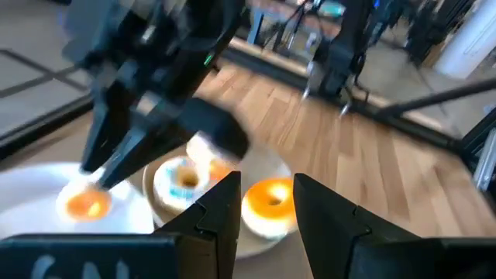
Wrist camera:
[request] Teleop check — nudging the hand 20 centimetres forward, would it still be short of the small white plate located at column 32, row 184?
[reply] No.
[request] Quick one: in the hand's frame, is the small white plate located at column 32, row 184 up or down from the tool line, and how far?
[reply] The up/down move of the end effector in its own frame that lines it up with the small white plate located at column 32, row 184 is 7.9 centimetres down.
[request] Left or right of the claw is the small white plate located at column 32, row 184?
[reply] It's left for the small white plate located at column 32, row 184.
